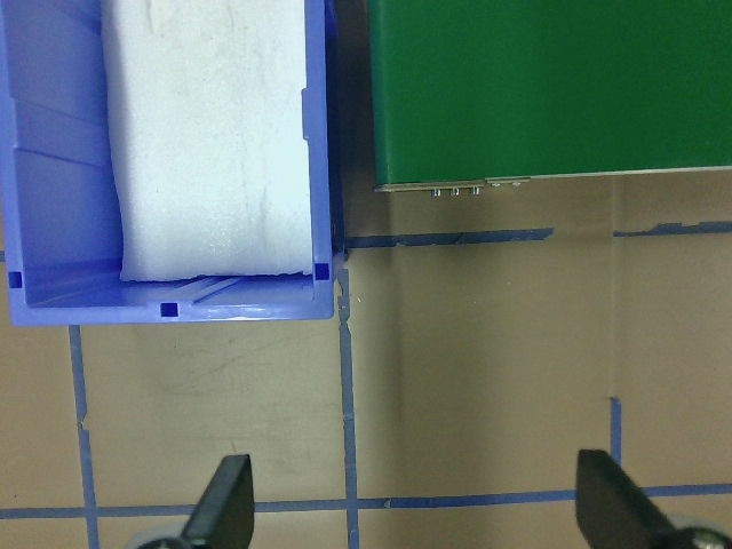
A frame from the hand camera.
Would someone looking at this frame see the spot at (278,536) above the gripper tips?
no
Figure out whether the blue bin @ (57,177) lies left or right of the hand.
left
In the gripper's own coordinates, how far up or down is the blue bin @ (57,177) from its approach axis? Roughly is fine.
10 centimeters up
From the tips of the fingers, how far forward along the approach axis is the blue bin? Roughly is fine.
21 centimeters
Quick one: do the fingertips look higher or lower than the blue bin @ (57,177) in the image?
lower
